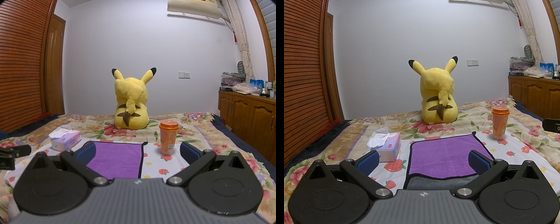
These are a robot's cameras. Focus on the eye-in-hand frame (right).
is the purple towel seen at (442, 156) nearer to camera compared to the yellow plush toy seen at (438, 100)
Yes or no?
Yes.

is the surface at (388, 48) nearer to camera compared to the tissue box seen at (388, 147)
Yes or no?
No.

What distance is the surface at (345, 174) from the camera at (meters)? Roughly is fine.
0.08 meters.

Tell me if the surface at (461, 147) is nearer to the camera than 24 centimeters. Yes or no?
No.

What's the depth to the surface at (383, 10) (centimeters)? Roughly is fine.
150 centimeters.

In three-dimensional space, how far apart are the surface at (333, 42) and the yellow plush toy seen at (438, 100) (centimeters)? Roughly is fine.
189 centimeters.

